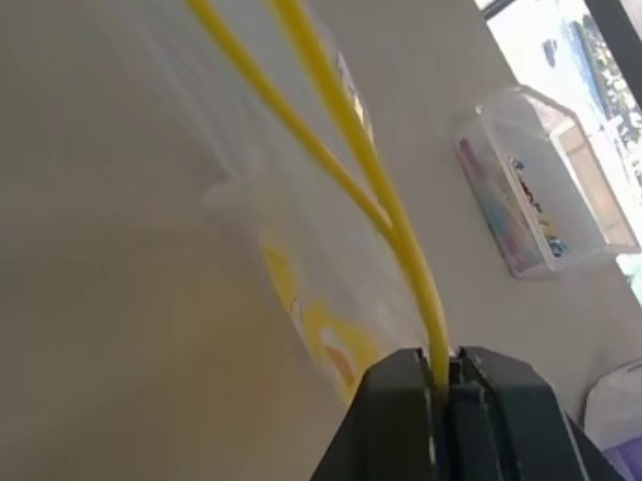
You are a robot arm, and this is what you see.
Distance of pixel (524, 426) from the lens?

7.0 cm.

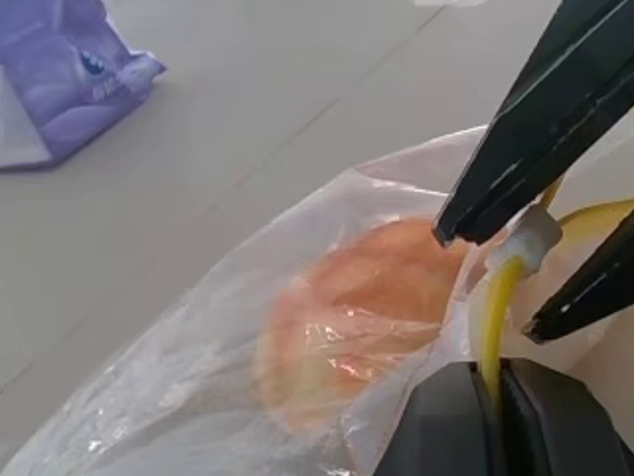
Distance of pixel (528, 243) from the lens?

9.8 cm.

